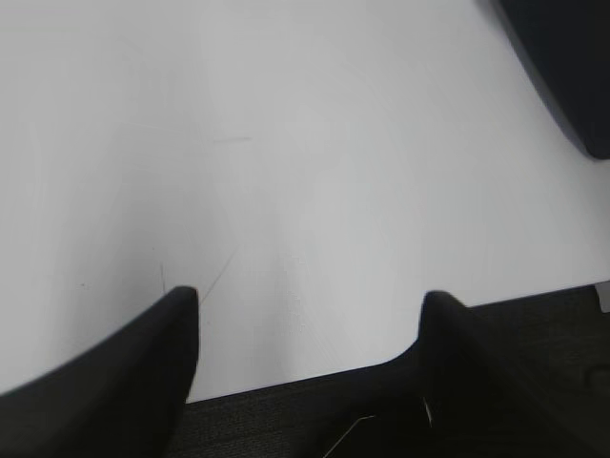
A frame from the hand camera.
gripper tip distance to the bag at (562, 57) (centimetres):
39
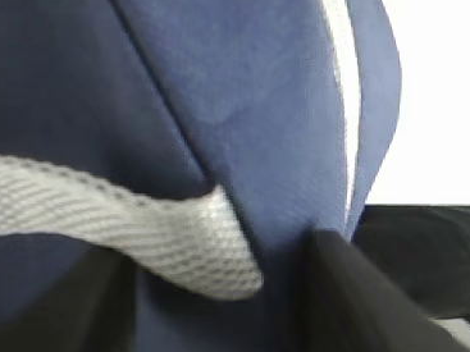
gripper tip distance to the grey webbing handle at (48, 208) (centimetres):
4
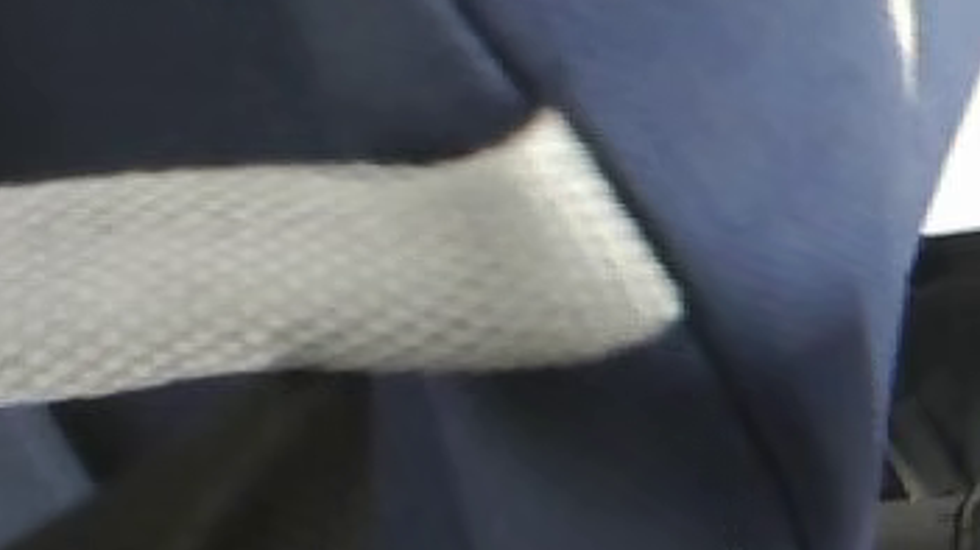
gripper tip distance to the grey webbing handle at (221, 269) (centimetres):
5
